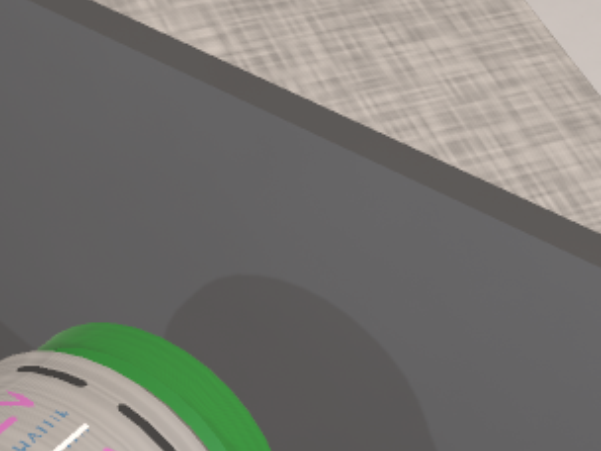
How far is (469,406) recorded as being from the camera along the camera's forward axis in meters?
0.39

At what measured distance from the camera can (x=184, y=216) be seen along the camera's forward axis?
40.7 centimetres

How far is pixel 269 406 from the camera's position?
0.44 m

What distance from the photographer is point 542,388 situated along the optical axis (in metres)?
0.37

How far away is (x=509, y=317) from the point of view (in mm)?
365

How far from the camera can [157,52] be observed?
377 millimetres
